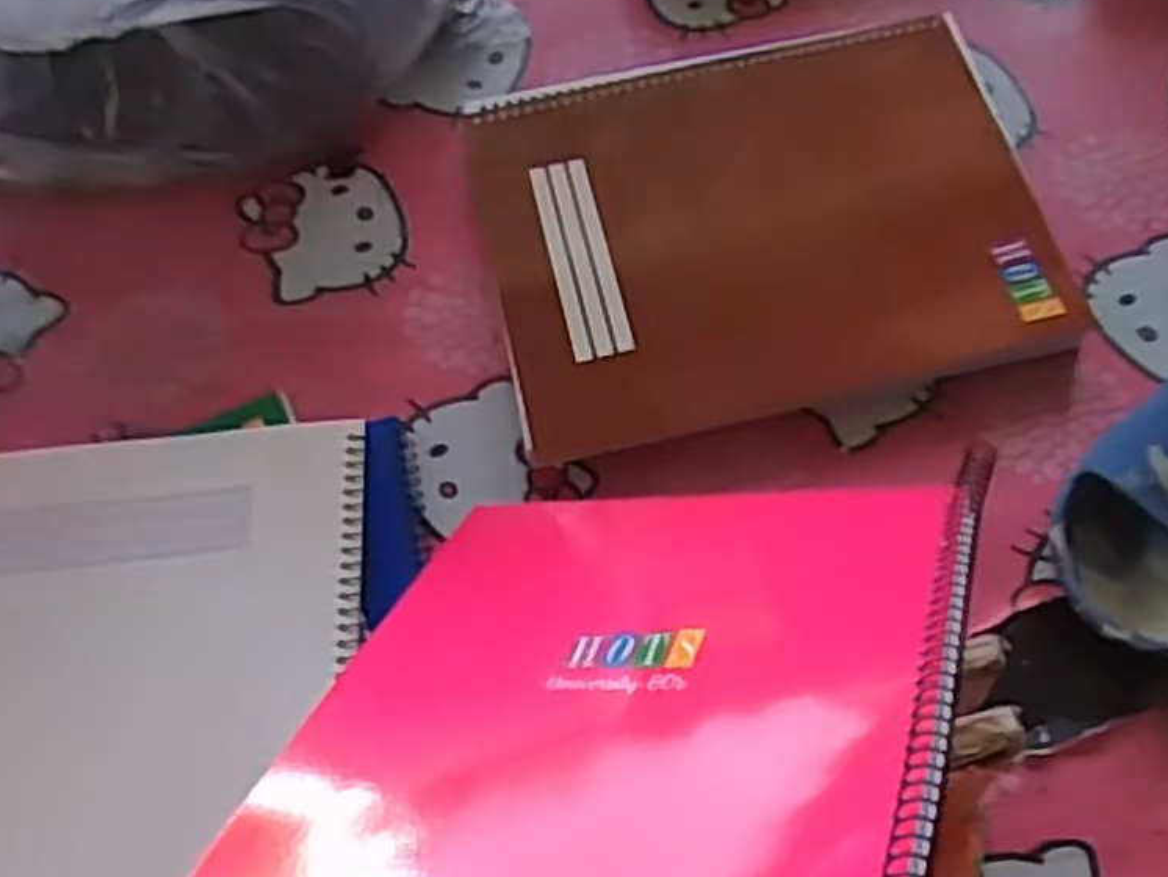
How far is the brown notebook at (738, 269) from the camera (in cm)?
55.1
